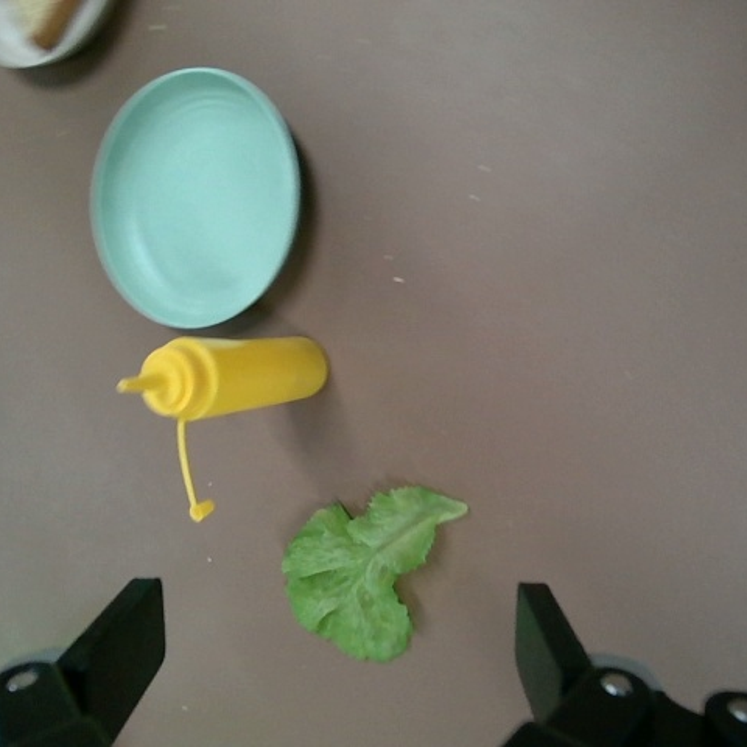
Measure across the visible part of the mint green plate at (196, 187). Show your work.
True span ≈ 19.8 cm
Opposite edges: (195, 69), (195, 327)
Apparent span = 327 − 69 = 258 px
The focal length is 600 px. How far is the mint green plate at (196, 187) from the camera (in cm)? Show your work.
Depth = focal length × true span / apparent span = 600 × 19.8 / 258 = 46.0 cm
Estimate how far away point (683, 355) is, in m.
0.367
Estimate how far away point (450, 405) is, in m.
0.427
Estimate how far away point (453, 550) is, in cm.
43.6
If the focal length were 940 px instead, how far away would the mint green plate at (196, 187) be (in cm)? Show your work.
Depth = focal length × true span / apparent span = 940 × 19.8 / 258 = 72.1 cm
